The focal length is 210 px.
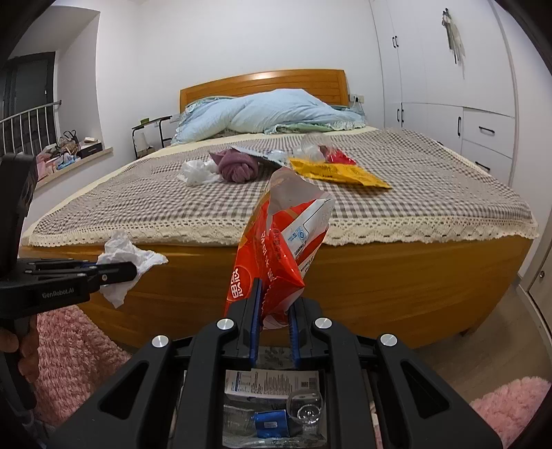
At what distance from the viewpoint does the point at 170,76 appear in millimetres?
1735

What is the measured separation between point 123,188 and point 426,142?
3.359ft

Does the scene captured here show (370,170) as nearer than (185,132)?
Yes

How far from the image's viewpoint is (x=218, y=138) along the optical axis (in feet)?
4.900

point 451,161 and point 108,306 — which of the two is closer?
point 108,306

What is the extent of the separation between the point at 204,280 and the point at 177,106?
2.410m

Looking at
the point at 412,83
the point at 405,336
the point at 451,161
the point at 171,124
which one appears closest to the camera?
the point at 405,336

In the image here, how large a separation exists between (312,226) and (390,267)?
19.6cm

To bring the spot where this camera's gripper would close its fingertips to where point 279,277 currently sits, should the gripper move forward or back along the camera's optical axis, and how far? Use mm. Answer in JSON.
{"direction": "back", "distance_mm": 42}

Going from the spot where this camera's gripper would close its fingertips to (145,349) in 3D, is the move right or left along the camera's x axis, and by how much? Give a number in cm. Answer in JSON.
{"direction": "left", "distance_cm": 4.7}

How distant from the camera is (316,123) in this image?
1151 millimetres

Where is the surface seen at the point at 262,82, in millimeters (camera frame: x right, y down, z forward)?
(-121, -1458, 1760)

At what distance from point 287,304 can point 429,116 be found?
172.7 cm

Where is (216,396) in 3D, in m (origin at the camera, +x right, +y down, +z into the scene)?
(-0.016, 0.047, 0.044)

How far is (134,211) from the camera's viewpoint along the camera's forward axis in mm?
323

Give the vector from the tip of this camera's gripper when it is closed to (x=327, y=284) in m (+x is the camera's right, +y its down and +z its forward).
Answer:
(0.067, 0.036, 0.135)

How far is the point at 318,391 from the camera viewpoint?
34.0 centimetres

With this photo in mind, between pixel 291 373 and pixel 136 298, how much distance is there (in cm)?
34.8

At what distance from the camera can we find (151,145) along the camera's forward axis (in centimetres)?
192.5

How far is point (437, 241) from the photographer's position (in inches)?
8.68

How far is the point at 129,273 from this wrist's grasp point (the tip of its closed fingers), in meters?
0.136

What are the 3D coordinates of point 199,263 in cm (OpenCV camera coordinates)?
(-9.8, 4.5, 26.3)

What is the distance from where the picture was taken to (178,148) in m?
1.232

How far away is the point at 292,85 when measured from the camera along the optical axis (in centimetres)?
175.4

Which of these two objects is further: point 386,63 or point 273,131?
point 386,63

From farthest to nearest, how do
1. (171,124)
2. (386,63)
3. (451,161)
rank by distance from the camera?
(171,124) → (386,63) → (451,161)

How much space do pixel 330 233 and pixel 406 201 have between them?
0.139 meters
